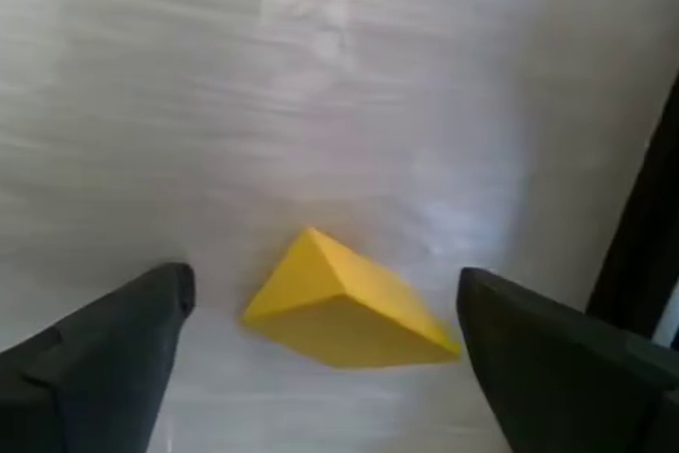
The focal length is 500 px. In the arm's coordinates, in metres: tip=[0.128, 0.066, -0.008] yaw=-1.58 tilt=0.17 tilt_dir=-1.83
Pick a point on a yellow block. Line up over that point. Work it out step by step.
Yellow block: at (345, 310)
Spot straight below the gripper: (323, 283)
Offset right in the image: about 0.001 m
Offset up in the image: about 0.003 m
Image right, in the arm's axes = (cos(yaw), sin(yaw)) = (cos(-1.58), sin(-1.58)) = (-0.009, -1.000)
Image up, in the arm's axes = (-sin(yaw), cos(yaw)) = (1.000, -0.009)
Move = offset right * image right + offset up * image up = 0.001 * (-0.009, -1.000) + 0.003 * (1.000, -0.009) = (0.003, -0.001) m
New position = tip + move = (0.128, 0.066) + (0.003, -0.001) = (0.131, 0.065) m
Length of the move = sqrt(0.003^2 + (-0.001)^2) = 0.003 m
Lined up to begin with (within 0.02 m)? 0.003 < 0.02, so yes
